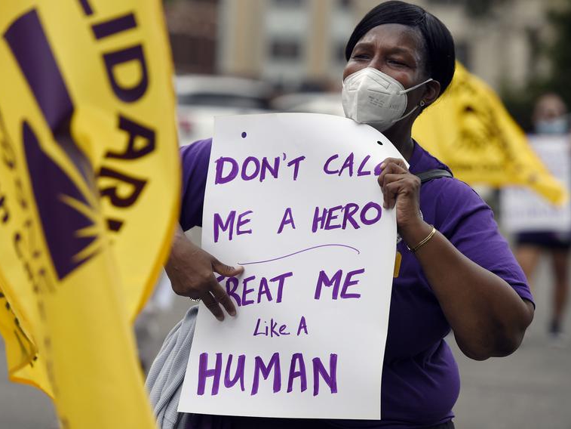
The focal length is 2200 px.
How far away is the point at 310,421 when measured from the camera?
4.79m

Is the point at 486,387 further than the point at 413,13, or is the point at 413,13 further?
the point at 486,387

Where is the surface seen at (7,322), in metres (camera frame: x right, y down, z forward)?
(-0.64, 0.25, 5.07)

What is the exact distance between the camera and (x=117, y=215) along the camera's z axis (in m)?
3.48

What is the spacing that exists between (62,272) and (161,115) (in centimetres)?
28

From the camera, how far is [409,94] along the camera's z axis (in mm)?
5079

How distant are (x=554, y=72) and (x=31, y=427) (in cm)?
5012

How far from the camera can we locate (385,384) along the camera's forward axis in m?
4.75

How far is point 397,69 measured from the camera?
5036 millimetres

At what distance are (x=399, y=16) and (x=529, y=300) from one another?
79 centimetres

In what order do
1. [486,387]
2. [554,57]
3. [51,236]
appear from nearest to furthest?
[51,236]
[486,387]
[554,57]

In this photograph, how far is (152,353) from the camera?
14.3 meters

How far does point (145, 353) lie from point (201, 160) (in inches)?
336

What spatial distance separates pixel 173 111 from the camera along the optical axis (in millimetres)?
3316

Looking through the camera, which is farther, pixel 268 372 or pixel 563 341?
pixel 563 341

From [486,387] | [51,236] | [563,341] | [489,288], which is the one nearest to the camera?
[51,236]

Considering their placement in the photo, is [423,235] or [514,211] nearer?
[423,235]

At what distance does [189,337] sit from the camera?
5.00 metres

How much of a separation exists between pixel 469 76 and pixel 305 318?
9.56 meters

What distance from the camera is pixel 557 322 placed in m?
17.8

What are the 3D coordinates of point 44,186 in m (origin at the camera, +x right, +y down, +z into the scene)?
(-0.36, -0.04, 3.27)

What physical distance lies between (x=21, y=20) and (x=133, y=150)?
267mm

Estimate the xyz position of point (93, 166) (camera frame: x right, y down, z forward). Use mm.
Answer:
(-296, -74, 3395)
